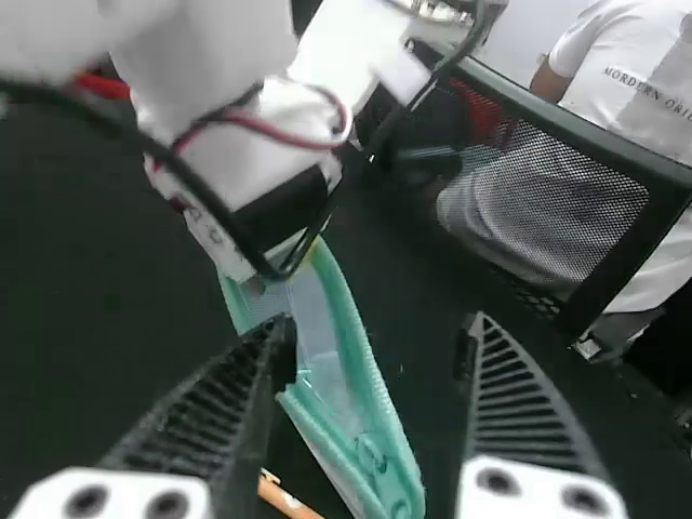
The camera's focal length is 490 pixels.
From the camera's viewpoint, the farther of the point at column 42, row 410 and the point at column 200, row 306 is the point at column 200, row 306.
The range from the camera to the point at column 403, row 288 is 47.9 centimeters.
The point at column 35, row 320 lies at roughly 35.2 centimeters from the camera.
In this image, the depth of the point at column 643, row 18 is roughly 54.0 centimeters.
The camera sees the point at column 382, row 250 at a depth of 51.4 centimeters.
Relative to the camera, the point at column 412, row 290 sits at a depth of 48.1 centimeters.
The segment joining the point at column 42, row 410 and the point at column 643, row 18 has a length of 67.4 centimeters.
